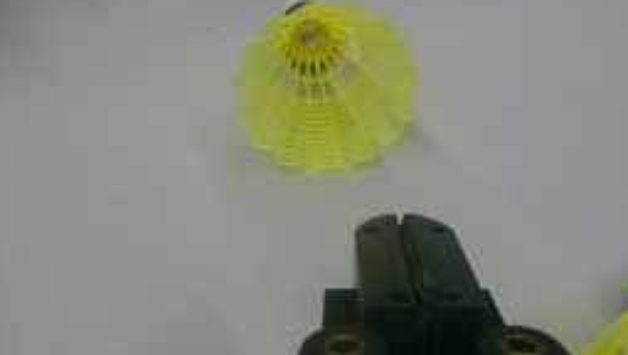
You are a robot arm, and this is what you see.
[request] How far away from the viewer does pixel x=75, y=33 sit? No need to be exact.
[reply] 10in
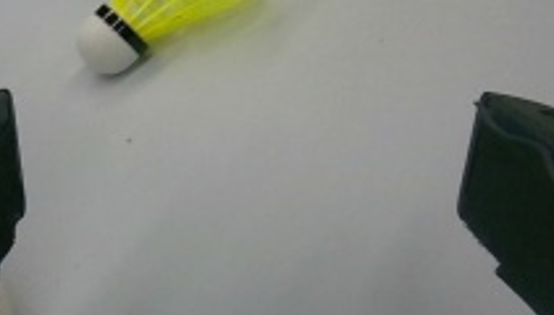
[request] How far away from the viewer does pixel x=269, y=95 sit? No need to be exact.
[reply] 8in
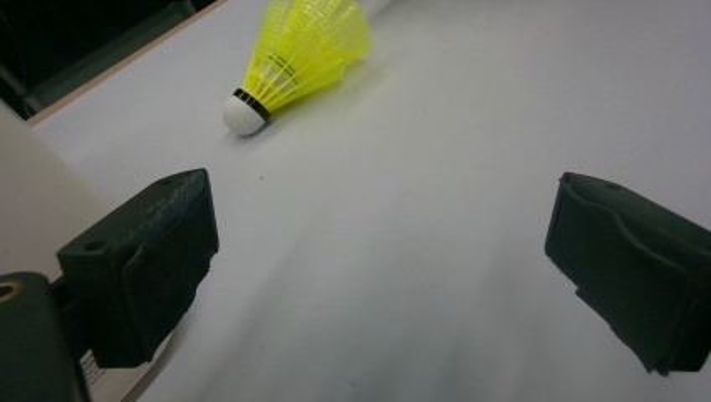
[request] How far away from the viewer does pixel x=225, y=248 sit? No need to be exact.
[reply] 7in
